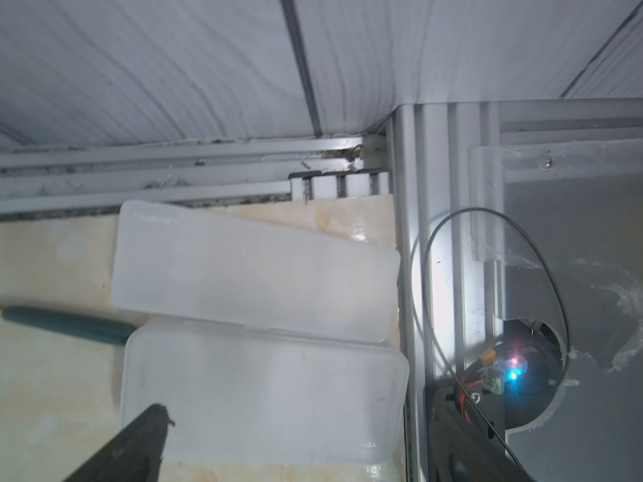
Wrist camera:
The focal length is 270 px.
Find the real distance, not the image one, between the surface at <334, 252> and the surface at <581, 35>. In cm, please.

~18.7 cm

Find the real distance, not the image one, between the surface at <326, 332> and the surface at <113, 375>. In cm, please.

~16.4 cm

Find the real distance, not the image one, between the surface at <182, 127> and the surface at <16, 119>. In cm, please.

~9.7 cm

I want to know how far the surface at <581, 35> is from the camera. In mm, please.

~175 mm

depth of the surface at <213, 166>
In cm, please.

~23.2 cm

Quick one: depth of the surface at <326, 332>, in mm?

~201 mm

